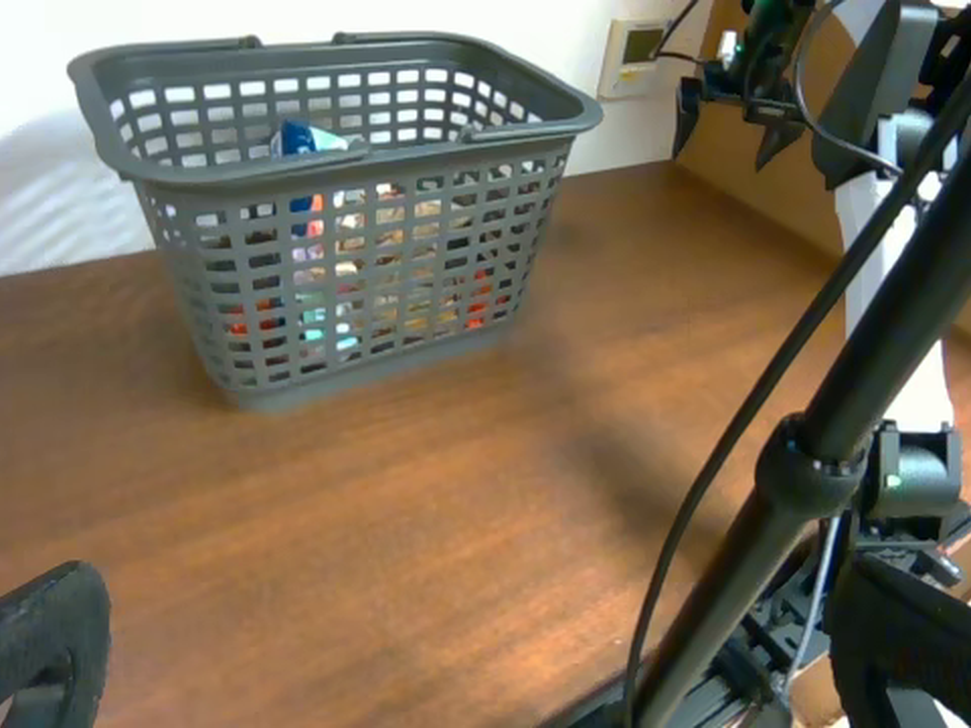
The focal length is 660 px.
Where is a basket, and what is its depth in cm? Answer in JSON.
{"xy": [350, 251], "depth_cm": 56.1}
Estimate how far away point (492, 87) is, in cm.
77.3
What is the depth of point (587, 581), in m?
0.557
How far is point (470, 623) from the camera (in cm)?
51.5
